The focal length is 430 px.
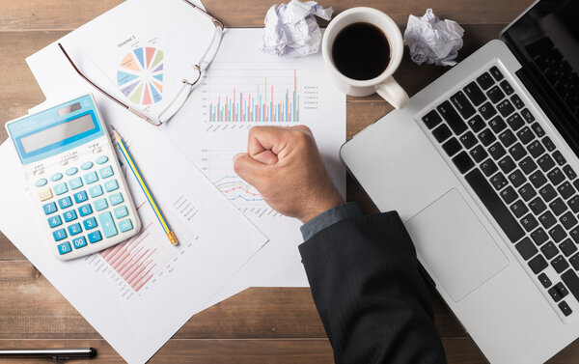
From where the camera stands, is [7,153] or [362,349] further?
[7,153]

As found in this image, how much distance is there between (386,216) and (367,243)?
0.05 m

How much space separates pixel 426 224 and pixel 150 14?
0.53 metres

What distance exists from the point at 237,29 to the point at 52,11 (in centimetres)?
30

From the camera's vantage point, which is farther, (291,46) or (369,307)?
(291,46)

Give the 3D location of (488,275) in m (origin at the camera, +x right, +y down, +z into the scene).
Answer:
(0.27, 0.13, 0.58)

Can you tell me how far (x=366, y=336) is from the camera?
53 centimetres

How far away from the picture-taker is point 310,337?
2.12 feet

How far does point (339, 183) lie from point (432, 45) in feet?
0.79

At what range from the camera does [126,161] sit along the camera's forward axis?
663 mm

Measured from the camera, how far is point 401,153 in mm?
601

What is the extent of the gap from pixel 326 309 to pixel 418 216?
0.59ft

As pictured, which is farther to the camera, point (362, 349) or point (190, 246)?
point (190, 246)

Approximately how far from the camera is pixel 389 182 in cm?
60

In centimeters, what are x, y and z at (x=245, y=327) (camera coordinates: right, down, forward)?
(-7, 22, 65)

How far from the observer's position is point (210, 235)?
66 cm

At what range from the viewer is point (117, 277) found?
0.65 metres

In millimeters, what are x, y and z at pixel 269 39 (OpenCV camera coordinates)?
(-29, -213, 639)

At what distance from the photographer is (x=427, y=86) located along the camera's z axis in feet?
1.98

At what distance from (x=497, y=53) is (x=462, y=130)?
0.12m

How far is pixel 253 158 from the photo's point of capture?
0.60 meters
